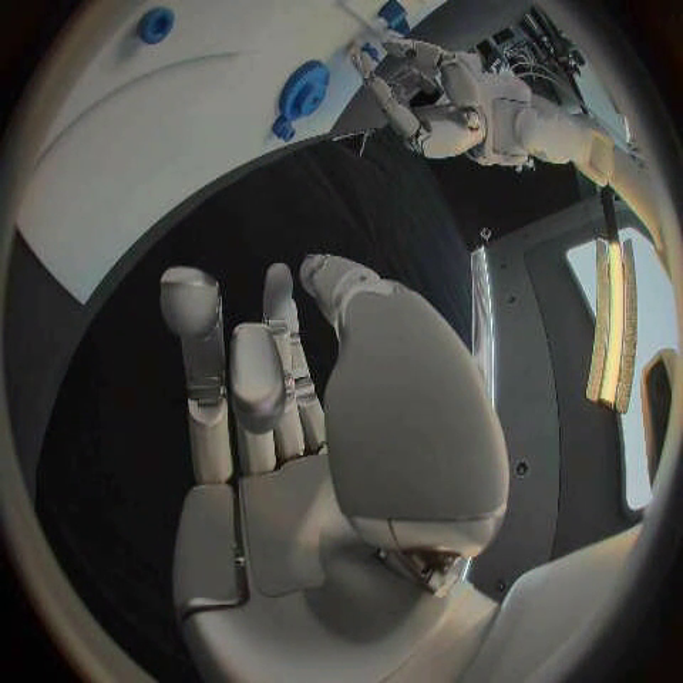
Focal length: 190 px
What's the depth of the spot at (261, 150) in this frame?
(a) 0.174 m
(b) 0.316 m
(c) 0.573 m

a

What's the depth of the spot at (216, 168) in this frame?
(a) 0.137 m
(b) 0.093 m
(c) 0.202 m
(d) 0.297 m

a

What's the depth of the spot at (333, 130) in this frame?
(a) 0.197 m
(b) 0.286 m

b

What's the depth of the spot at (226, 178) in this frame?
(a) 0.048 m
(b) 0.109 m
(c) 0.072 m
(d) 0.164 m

d

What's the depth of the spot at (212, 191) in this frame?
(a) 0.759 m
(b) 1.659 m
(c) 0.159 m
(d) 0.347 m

c

